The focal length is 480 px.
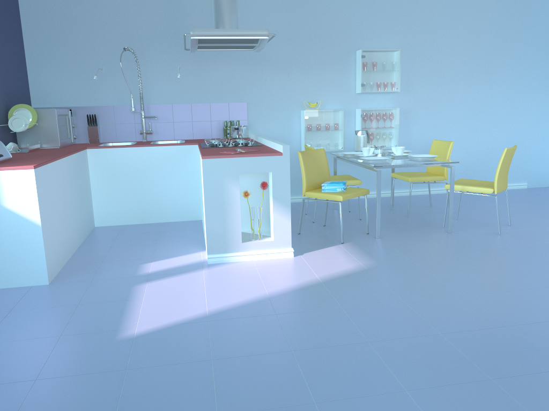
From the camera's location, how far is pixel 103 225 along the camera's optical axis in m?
4.49

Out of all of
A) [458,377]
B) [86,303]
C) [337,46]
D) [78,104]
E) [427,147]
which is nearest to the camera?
[458,377]

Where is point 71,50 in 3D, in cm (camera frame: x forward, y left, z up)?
(470, 201, 153)

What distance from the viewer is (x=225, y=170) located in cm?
322

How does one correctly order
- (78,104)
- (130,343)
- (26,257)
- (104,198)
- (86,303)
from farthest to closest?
1. (78,104)
2. (104,198)
3. (26,257)
4. (86,303)
5. (130,343)

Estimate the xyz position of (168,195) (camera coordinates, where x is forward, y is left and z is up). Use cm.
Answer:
(454, 102, 9)

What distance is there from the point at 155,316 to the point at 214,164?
1.14m

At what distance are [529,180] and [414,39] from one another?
2293 mm

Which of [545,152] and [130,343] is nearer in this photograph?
[130,343]

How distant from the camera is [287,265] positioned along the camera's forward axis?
3.23 meters

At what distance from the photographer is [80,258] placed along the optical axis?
3509 mm

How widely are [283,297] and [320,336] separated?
50 cm

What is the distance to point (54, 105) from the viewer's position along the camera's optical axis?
477cm

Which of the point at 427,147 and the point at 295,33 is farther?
the point at 427,147

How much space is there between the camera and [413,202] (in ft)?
17.2

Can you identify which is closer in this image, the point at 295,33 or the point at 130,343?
the point at 130,343

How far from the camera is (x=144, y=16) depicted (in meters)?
4.75

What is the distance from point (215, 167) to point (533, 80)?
4.41 meters

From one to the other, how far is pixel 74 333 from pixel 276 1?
393 centimetres

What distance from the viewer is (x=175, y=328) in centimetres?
234

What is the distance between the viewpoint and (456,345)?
2.11 metres

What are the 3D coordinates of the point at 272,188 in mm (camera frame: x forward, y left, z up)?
(3307, 17, 117)

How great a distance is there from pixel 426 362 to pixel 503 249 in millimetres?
1838
